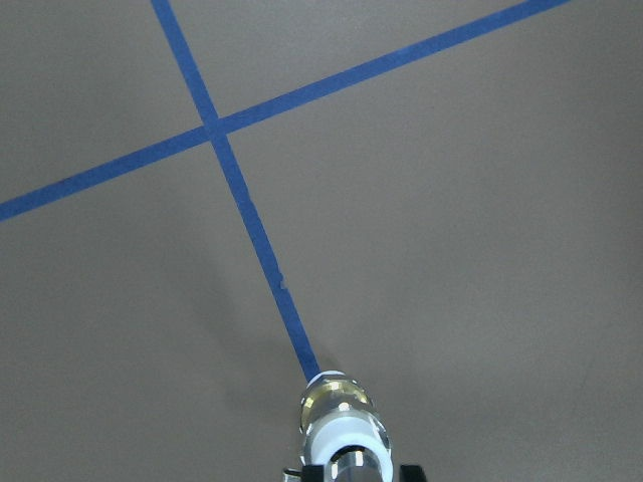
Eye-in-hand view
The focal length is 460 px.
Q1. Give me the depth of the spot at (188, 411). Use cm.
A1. It's 27.9 centimeters away.

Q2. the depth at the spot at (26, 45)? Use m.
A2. Close to 0.274 meters.

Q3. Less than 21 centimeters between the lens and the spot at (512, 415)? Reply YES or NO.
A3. NO

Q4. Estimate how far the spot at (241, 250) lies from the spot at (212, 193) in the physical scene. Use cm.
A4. That's roughly 3.9 centimeters.

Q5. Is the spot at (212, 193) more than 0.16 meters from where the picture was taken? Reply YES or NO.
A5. YES

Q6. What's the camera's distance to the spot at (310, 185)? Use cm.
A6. I'd estimate 28.4 centimeters.

